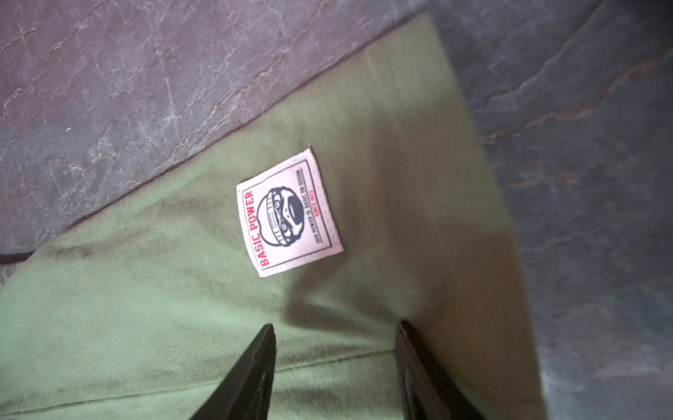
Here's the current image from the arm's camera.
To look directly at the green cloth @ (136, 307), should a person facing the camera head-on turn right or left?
Right.

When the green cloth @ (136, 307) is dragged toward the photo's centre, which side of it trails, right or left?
Left.

